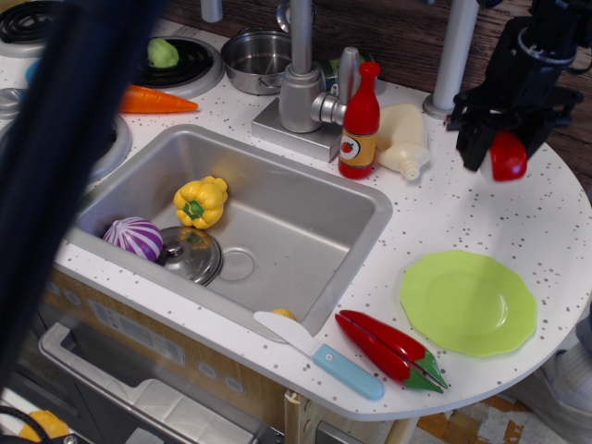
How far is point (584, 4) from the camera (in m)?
0.348
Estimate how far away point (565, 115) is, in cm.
43.3
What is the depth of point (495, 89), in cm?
41.6
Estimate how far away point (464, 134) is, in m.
0.448
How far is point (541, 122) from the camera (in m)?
0.426
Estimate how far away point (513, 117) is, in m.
0.427
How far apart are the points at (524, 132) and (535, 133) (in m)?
0.013
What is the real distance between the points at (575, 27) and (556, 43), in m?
0.015
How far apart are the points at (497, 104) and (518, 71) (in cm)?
2.7
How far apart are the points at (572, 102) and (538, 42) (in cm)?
7.0
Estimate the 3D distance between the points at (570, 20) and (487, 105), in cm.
7.5
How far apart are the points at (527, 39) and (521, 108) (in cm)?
5.0
